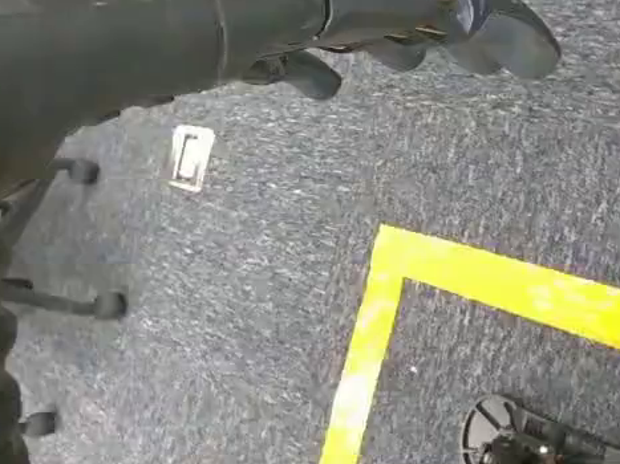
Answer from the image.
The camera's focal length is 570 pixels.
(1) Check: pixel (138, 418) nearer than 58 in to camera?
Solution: Yes.
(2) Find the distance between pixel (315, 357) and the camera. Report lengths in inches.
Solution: It's about 31.9 in away.
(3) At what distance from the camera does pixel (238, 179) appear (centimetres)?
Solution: About 99.5 cm.
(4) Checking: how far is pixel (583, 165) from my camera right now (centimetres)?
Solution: 56.0 cm.
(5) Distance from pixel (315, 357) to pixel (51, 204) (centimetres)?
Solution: That's roughly 98.8 cm.
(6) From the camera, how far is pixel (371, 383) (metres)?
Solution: It's roughly 0.735 m from the lens.
